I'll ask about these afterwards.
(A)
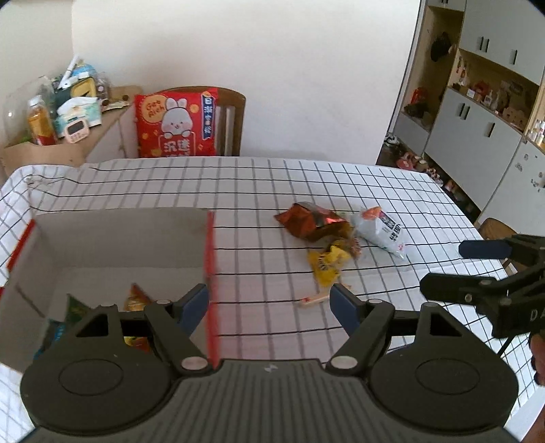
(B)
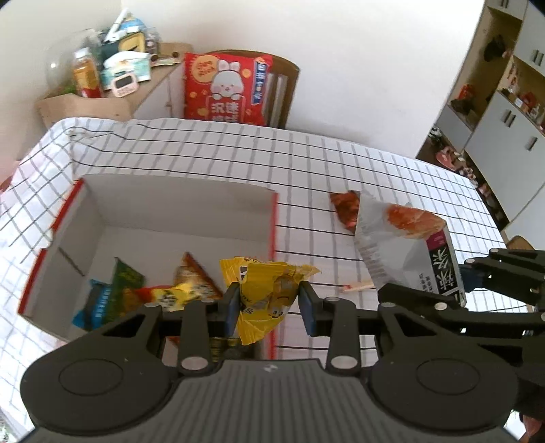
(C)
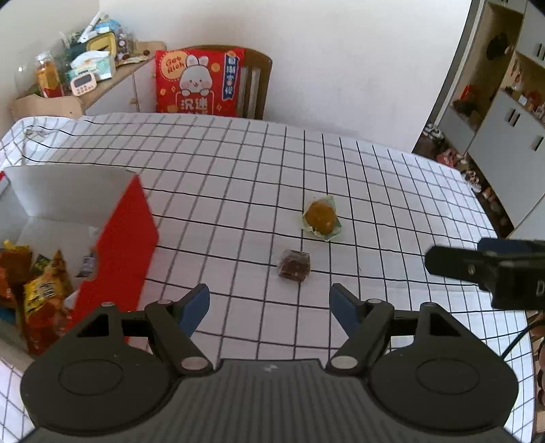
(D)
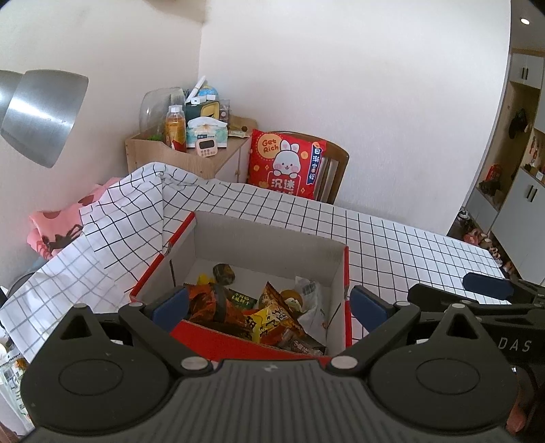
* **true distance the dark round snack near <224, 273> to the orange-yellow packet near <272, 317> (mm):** 138
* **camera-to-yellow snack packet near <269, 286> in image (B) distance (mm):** 134
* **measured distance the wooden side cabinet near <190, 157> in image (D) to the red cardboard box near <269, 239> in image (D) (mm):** 436
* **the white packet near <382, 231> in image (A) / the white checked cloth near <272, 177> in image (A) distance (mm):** 256
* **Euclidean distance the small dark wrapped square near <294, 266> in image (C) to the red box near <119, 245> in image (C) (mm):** 182
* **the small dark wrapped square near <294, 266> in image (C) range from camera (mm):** 276
